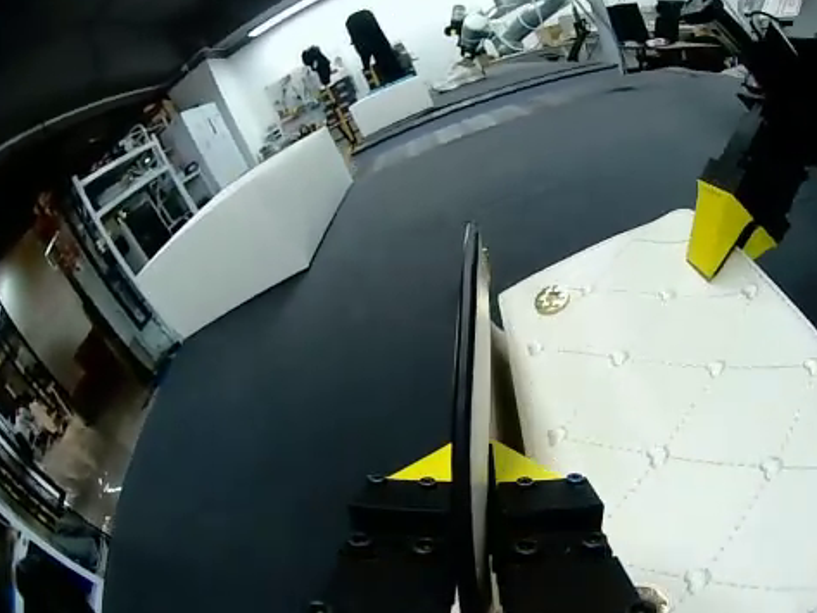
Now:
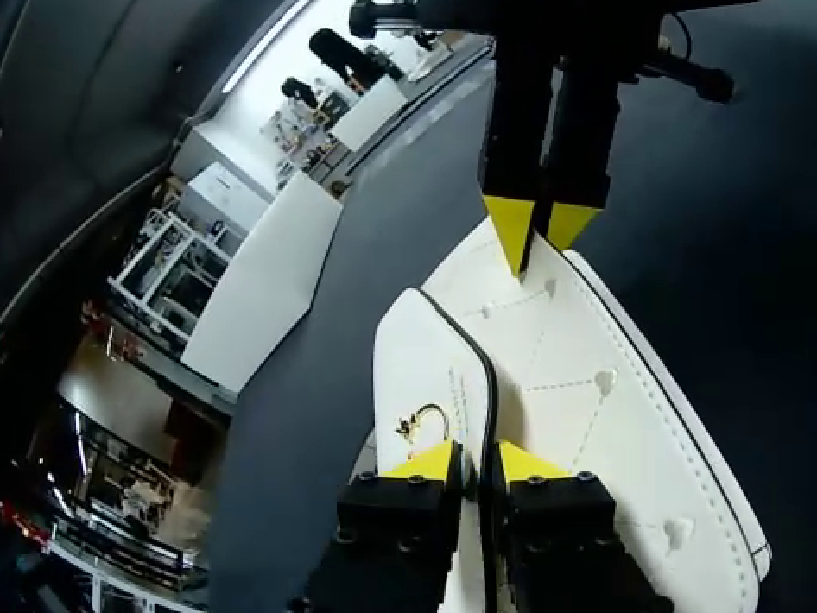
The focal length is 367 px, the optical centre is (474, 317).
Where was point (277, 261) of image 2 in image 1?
[287, 206]
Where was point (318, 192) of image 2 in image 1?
[336, 157]
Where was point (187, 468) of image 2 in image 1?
[86, 405]
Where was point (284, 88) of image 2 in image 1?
[304, 55]
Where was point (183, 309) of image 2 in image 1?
[132, 238]
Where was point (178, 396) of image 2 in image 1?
[99, 326]
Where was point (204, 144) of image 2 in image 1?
[210, 80]
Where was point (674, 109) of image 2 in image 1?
hidden
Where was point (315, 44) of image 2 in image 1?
[352, 22]
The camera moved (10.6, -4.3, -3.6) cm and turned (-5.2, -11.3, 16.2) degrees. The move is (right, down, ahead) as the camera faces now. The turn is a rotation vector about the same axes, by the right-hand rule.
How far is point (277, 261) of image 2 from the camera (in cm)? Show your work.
Same point in image 1: (287, 206)
Lens distortion: too large to triangulate
Depth ≈ 52.3 cm
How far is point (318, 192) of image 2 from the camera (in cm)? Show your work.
Same point in image 1: (336, 157)
Lens distortion: too large to triangulate
Depth ≈ 76.2 cm
